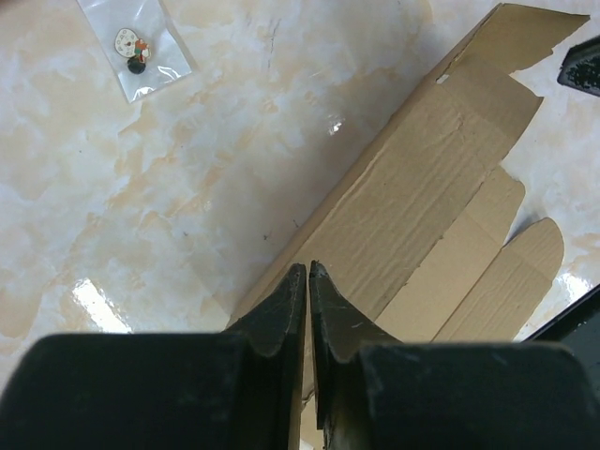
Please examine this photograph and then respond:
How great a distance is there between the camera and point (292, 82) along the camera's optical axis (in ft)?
0.83

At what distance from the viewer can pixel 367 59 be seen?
261mm

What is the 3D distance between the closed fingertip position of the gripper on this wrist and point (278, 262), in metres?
0.09

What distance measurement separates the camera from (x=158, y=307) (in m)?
0.25

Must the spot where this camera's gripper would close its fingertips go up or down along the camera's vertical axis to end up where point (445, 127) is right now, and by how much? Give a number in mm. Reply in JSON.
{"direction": "up", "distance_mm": 67}

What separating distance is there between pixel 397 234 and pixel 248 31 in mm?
171

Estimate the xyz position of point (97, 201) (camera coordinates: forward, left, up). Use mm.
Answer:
(235, 134, 16)

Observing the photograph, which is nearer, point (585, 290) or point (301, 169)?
point (301, 169)

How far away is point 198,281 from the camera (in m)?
0.25

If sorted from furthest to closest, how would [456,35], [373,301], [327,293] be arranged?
[456,35]
[373,301]
[327,293]

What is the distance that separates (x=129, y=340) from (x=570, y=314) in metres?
0.39

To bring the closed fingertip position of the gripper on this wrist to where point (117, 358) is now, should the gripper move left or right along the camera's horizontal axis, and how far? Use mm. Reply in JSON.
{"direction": "left", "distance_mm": 18}

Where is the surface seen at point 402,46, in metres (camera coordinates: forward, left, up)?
(0.265, -0.071, 0.131)

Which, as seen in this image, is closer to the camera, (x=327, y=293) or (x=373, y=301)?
(x=327, y=293)

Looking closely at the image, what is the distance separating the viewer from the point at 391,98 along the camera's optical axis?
0.27m

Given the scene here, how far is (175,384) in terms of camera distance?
0.03m

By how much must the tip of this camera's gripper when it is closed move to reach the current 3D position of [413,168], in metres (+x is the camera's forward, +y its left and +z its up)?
(0.028, -0.052, 0.047)

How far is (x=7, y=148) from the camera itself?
222 millimetres

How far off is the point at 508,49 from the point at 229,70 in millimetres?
168

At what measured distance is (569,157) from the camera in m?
0.30

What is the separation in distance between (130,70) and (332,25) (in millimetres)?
138

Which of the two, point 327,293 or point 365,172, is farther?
point 365,172

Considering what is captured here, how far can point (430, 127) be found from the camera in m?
0.18

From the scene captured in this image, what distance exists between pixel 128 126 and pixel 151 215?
0.193 ft

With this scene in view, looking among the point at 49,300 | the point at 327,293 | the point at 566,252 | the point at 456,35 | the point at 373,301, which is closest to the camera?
the point at 327,293

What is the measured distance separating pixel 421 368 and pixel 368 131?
0.25 meters

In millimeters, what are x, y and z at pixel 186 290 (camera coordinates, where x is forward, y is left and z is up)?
(252, 82, -44)
